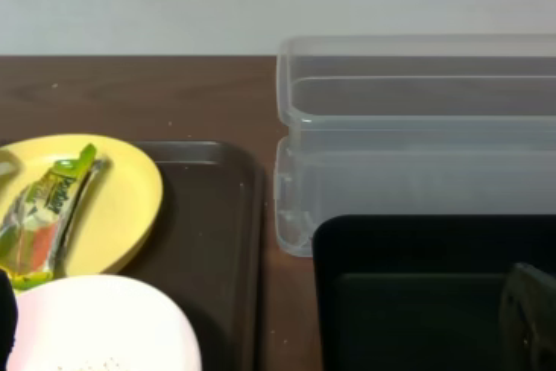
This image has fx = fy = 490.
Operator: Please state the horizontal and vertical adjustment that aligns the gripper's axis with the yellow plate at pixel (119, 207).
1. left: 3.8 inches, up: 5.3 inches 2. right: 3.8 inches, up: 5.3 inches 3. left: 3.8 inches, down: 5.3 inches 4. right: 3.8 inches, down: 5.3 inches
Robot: 3
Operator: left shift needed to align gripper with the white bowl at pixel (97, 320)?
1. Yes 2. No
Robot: 1
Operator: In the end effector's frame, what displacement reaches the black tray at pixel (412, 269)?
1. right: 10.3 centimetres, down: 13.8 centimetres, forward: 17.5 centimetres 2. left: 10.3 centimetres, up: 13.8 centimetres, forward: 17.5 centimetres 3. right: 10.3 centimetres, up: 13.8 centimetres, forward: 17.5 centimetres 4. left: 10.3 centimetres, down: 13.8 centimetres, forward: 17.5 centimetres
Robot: 1
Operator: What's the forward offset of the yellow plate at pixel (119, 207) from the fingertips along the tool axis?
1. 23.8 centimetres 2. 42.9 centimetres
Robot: 1
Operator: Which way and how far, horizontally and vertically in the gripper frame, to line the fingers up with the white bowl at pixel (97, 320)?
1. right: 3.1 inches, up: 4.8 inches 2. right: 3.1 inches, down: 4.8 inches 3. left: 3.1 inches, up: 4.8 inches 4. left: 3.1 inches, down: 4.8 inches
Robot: 4
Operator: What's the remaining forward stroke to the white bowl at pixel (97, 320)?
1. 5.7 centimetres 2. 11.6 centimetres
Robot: 2
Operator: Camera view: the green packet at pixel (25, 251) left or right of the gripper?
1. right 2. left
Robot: 2
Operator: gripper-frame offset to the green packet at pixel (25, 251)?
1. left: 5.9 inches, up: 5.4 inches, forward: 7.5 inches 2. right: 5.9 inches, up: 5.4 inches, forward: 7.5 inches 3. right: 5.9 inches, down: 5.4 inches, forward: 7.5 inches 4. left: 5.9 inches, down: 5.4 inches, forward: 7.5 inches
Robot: 4
